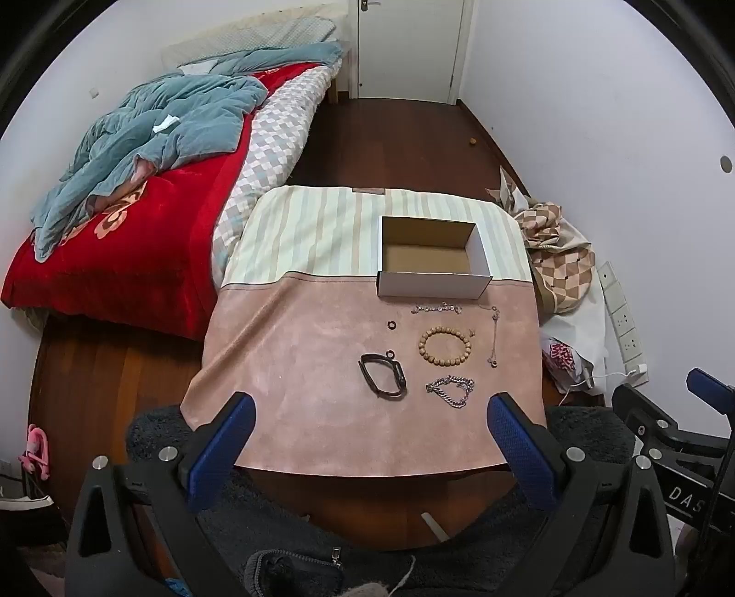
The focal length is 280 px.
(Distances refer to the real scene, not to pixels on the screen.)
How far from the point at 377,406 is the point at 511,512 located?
25.3cm

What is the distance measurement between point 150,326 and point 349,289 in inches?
24.84

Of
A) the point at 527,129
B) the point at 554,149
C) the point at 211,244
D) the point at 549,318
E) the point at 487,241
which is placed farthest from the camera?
the point at 527,129

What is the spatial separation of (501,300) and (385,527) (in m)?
0.685

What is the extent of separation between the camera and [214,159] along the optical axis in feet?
1.968

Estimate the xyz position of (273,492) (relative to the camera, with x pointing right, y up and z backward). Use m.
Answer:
(-0.281, -0.528, -0.663)

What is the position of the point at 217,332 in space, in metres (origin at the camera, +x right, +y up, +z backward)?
(-0.260, -0.035, -0.428)

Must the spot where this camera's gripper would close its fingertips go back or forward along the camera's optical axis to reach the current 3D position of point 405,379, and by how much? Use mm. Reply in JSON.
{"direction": "forward", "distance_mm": 274}

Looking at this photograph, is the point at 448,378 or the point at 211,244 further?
the point at 211,244

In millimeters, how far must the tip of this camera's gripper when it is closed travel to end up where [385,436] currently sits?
272

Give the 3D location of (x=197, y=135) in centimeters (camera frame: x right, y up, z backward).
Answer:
(-49.1, 49.9, -57.2)

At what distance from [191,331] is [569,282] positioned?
3.768ft

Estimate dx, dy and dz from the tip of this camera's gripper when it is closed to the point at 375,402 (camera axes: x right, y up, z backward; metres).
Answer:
(0.009, -0.095, -0.256)

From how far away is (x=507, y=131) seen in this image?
1.299 meters

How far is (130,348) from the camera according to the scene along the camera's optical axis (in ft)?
2.744

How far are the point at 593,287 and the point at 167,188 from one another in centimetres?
135.2

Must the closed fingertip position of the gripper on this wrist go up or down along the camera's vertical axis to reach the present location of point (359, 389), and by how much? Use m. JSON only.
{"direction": "down", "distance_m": 0.077}

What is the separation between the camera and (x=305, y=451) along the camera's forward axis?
0.349 meters

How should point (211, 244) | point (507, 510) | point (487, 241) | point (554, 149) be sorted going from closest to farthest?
1. point (507, 510)
2. point (211, 244)
3. point (487, 241)
4. point (554, 149)

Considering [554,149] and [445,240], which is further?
[554,149]

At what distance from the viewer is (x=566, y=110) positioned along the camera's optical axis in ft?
2.429

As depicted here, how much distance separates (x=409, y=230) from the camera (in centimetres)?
49.2

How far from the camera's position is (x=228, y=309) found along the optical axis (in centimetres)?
44.6

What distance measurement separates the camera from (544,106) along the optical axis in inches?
34.50

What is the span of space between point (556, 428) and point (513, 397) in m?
0.127

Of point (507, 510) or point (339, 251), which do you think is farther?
point (339, 251)

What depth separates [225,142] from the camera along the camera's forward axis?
0.598 metres
